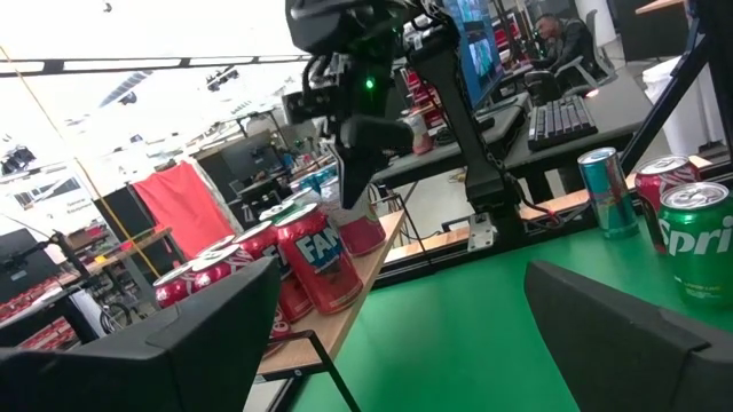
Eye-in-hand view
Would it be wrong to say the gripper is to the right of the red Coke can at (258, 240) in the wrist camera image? No.
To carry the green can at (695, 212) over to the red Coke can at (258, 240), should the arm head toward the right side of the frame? No.
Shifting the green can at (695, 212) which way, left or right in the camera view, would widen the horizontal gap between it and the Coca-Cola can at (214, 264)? Right.
